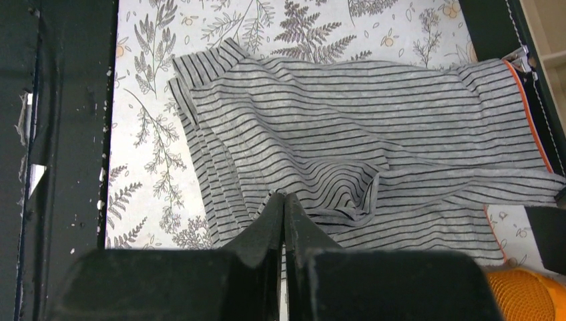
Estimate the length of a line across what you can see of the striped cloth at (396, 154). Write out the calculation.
Physical size ≈ 28.0 cm
Endpoints: (187, 140), (544, 164)
Size in pixels = sqrt((544 - 187)^2 + (164 - 140)^2) = 358 px
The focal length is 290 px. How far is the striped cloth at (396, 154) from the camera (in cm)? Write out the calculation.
Depth = focal length * physical size / size in pixels = 290 * 28.0 / 358 = 22.7 cm
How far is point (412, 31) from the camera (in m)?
0.26
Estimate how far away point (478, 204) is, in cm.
23.2
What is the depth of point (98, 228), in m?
0.24
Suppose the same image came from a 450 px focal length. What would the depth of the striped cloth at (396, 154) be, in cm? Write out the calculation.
Depth = focal length * physical size / size in pixels = 450 * 28.0 / 358 = 35.2 cm
